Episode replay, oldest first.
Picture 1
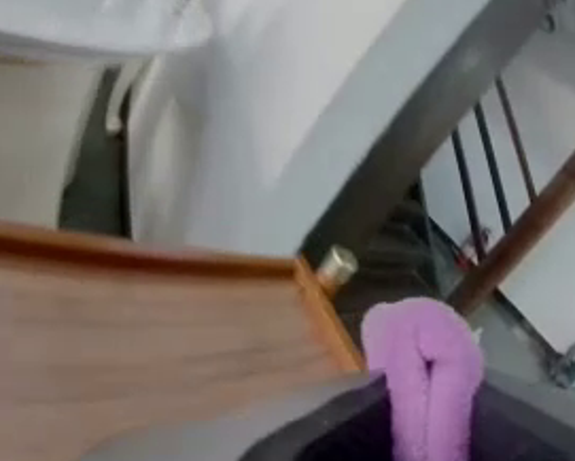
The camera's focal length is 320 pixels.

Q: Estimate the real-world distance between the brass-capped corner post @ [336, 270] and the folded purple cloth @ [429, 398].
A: 197 millimetres.
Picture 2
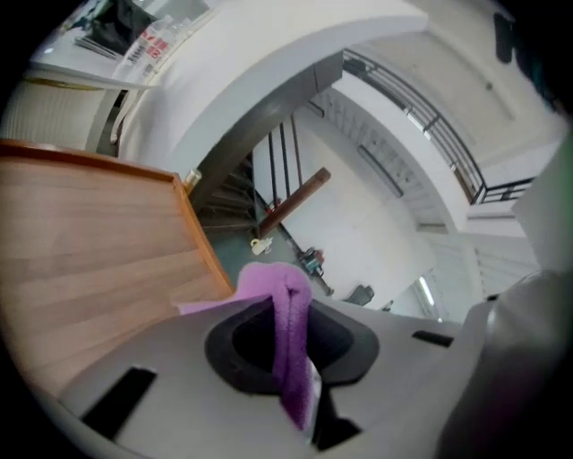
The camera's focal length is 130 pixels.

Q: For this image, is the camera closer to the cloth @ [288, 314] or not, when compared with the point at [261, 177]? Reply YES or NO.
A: YES.
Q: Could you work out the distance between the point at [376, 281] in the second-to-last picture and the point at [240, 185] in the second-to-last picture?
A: 1144 millimetres.
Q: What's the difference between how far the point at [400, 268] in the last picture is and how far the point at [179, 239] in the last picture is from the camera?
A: 2285 millimetres.
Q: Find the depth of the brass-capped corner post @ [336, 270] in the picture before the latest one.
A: 275 millimetres.
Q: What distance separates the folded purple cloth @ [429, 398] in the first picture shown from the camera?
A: 78 millimetres.
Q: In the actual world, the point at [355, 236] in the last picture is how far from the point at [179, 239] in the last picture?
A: 3052 millimetres.
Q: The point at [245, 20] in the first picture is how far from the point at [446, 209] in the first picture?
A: 2924 millimetres.
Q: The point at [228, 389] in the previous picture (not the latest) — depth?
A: 198 millimetres.
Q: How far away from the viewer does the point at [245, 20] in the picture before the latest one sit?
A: 624 millimetres.
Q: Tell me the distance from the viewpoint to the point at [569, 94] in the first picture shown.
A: 1987 millimetres.
